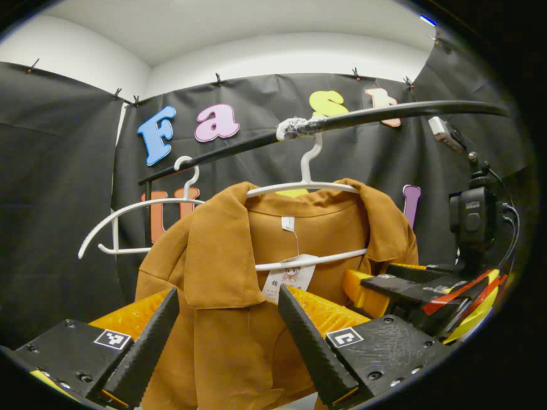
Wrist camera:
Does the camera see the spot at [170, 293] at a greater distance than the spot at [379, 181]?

no

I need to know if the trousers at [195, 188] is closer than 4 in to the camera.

I don't see the trousers anywhere in the frame.

